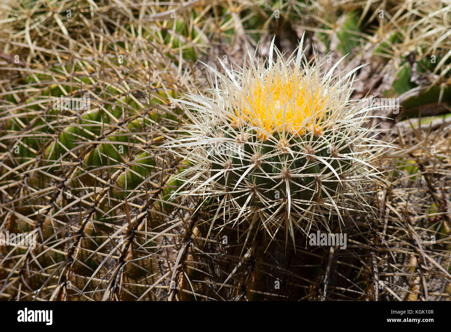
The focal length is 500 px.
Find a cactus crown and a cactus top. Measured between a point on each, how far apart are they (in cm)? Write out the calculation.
Cactus crown: at (277, 146), depth ≈ 36.0 cm
Cactus top: at (282, 104), depth ≈ 38.1 cm
Gap across the image ≈ 3.3 cm
Depth gap = 38.1 − 36.0 = 2.1 cm
Total distance = √(gap across the image² + depth gap²) = √(3.3² + 2.1²) = 3.9 cm
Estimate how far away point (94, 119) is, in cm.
48.4
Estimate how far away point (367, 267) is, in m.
0.424
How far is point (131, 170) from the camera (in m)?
0.443
